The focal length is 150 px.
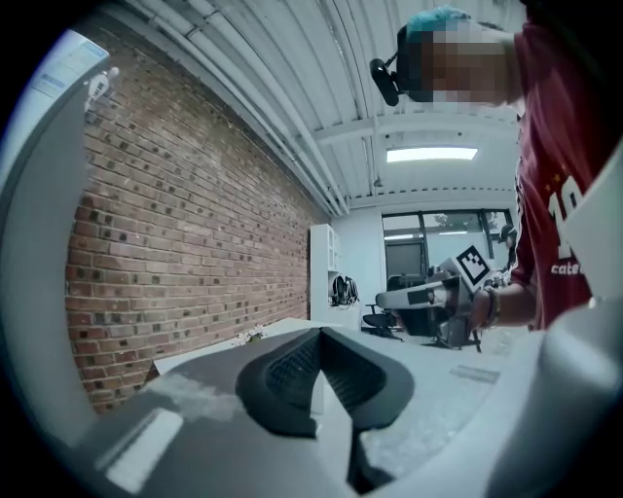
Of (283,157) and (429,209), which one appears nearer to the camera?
(283,157)

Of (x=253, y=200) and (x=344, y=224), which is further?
(x=344, y=224)

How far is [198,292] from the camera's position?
2.247ft

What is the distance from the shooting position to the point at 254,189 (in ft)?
3.779

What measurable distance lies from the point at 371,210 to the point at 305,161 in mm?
1924

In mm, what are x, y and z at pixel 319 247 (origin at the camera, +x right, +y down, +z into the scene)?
(58, -74, 1957)

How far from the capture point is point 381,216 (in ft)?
9.429

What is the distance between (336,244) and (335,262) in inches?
11.28

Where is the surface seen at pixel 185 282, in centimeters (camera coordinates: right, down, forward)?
(-69.3, 15.7, 62.4)

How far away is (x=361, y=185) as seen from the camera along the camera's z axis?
2571mm

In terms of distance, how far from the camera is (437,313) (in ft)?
0.611

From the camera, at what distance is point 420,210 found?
108.57 inches

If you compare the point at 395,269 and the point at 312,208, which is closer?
the point at 312,208

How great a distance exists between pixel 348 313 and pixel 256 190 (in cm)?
166.9

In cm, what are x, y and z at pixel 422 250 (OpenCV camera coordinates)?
(224.7, -5.6, 267.3)

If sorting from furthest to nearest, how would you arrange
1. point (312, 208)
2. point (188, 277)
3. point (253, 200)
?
point (312, 208), point (253, 200), point (188, 277)

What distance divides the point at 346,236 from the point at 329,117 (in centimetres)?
217.7

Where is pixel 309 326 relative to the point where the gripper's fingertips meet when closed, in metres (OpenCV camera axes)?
(-0.065, 0.595, 1.106)

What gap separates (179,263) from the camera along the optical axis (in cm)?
60.4

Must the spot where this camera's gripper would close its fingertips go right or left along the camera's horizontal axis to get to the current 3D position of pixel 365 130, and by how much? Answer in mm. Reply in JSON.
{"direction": "right", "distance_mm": 515}

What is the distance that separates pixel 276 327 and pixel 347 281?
1.186 metres

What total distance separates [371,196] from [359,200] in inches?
10.18

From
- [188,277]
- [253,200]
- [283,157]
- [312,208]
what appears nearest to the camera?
[188,277]

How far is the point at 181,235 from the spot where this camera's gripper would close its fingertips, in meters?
0.893

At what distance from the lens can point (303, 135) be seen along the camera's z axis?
1.176m

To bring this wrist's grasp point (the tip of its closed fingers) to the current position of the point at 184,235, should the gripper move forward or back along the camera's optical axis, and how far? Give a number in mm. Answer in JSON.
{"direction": "forward", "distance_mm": 524}

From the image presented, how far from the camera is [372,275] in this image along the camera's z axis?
8.989 feet
